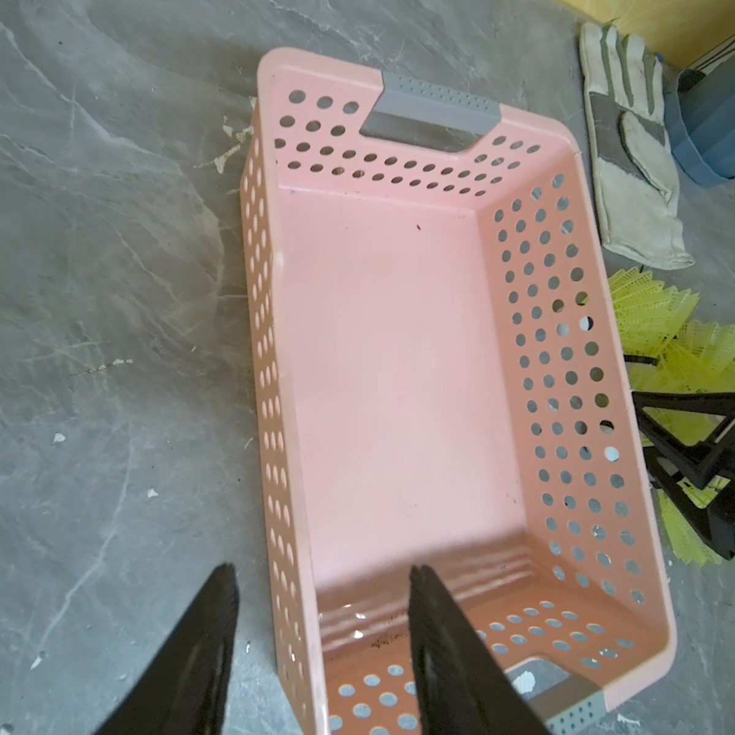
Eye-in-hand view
Operator: Project the fingertip-to-pink perforated plastic storage box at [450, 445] vector onto the approach axis: how long is it, in m? A rough figure will do.
Robot: 0.16 m
Operator: In this wrist-cam shot, is the pink perforated plastic storage box right of the fingers?
Robot: Yes
